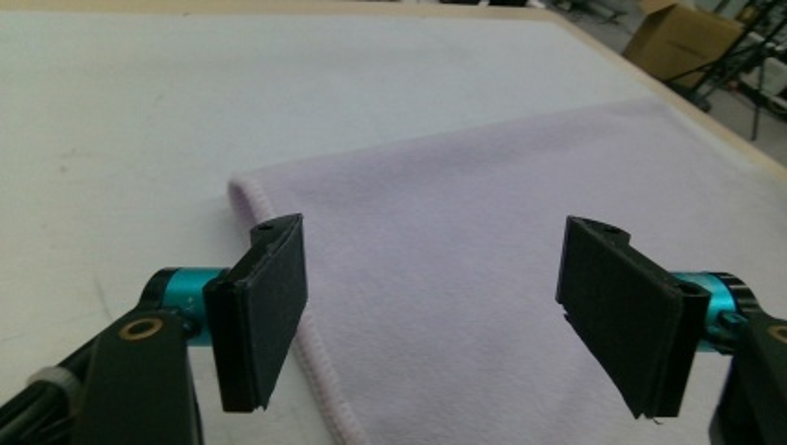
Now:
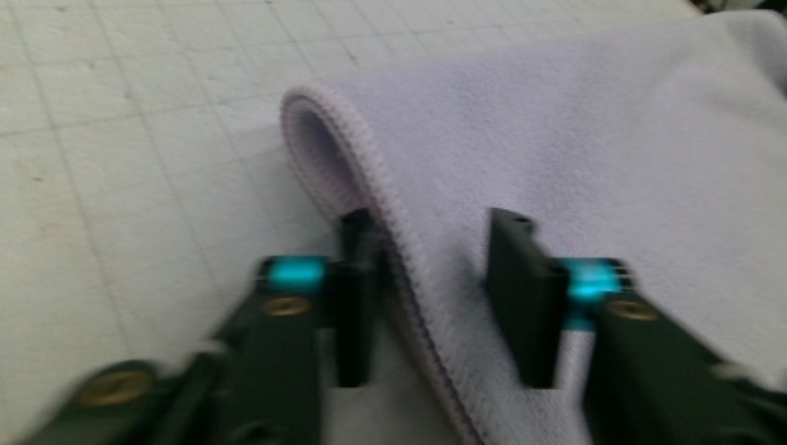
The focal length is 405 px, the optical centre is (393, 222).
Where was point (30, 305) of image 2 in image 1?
out of view
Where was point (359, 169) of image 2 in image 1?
moved
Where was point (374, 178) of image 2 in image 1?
moved
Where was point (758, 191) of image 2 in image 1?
out of view
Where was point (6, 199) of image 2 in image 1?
out of view
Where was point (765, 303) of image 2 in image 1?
out of view
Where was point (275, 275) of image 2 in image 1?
on the gripper
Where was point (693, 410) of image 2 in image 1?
on the gripper
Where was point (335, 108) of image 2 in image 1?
moved
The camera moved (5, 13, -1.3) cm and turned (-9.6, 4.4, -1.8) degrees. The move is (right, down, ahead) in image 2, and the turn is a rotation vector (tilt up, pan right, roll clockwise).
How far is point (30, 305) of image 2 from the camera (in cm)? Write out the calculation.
Match in image 1: out of view, so can't triangulate
Depth by eye ~ 8.3 cm
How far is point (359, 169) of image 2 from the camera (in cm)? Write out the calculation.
Match in image 1: it moved, so can't triangulate
Depth by eye ~ 8.5 cm
